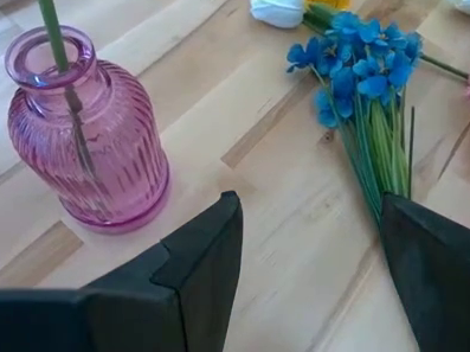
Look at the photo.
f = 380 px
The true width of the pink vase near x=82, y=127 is 6 cm.
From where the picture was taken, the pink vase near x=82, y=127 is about 15 cm away.
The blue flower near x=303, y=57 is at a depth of 30 cm.
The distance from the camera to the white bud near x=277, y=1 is 32 cm.
